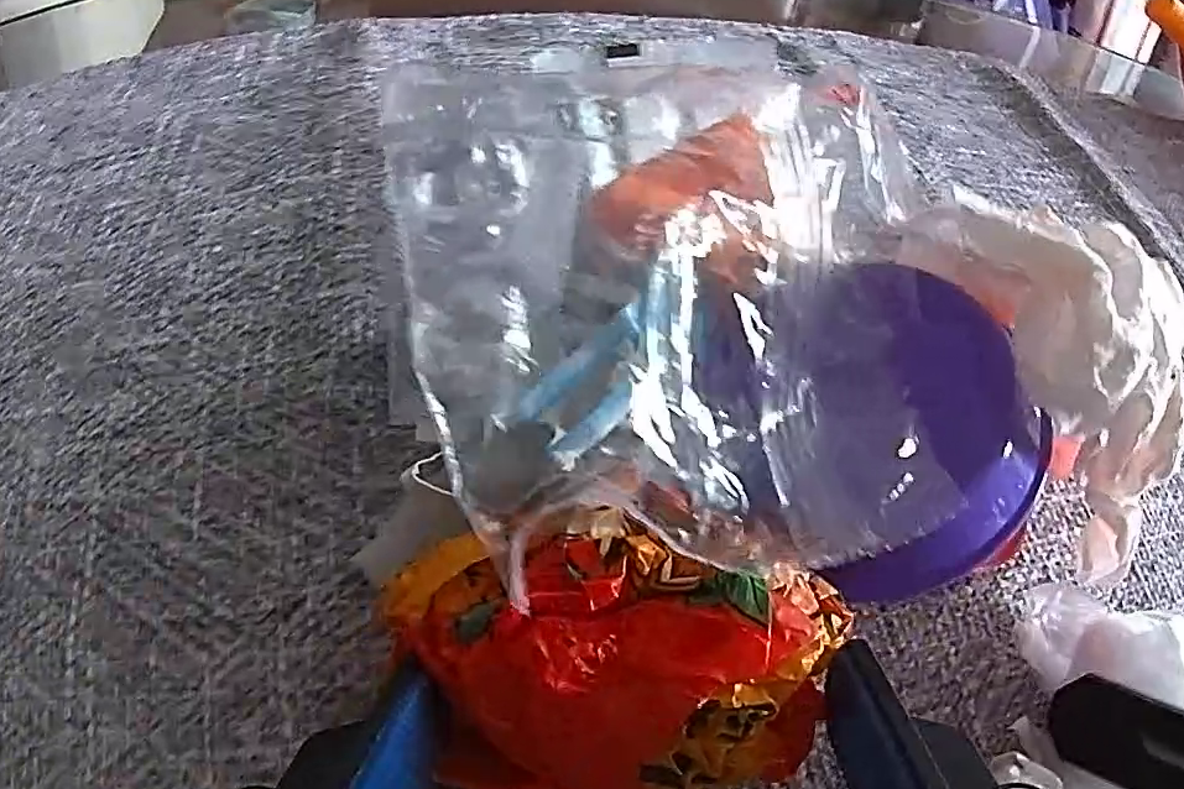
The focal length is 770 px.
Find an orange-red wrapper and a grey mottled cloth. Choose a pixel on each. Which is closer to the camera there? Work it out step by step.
Orange-red wrapper: pixel (648, 683), depth ≈ 9.9 cm
Grey mottled cloth: pixel (22, 448), depth ≈ 13.3 cm
Comparison: 9.9 < 13.3
Closer: orange-red wrapper
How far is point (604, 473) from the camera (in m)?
0.102
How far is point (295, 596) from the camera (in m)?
0.129
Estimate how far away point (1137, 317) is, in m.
0.109
